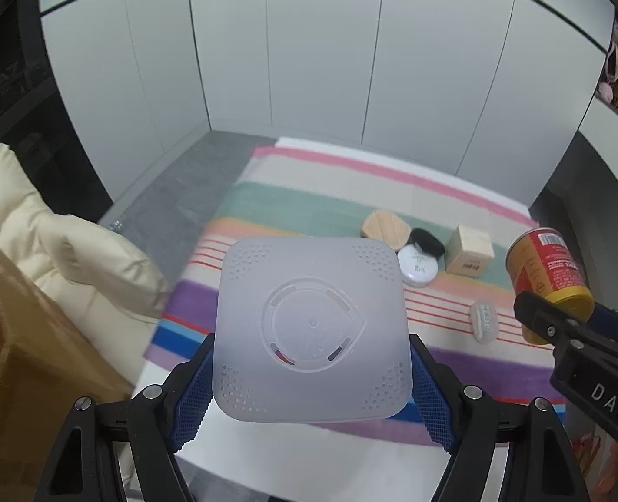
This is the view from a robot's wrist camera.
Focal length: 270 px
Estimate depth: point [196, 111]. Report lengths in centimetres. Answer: Its depth is about 125.3 cm.
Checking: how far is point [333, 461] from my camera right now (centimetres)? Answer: Depth: 19.7 cm.
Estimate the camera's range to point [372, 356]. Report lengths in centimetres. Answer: I'd estimate 9.5 cm.
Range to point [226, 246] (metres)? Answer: Close to 0.344 m.
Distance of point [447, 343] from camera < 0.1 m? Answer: no
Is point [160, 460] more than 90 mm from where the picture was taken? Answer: no
